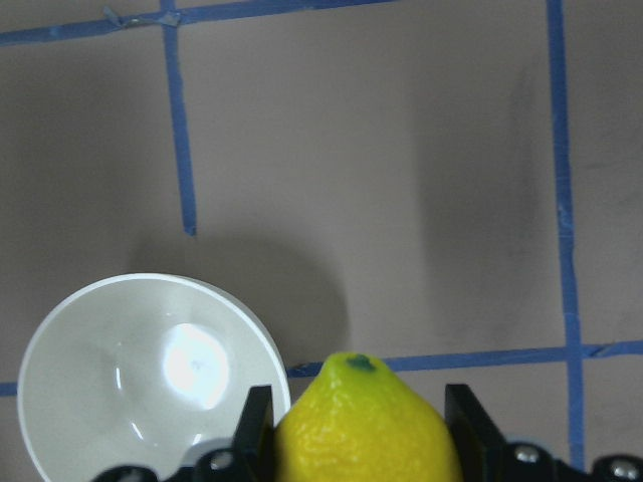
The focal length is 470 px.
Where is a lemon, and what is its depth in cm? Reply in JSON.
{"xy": [358, 427], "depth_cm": 12.3}
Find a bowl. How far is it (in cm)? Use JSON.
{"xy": [142, 367], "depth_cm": 31.8}
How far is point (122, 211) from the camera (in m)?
0.32
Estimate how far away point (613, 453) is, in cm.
30.9
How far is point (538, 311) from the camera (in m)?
0.30
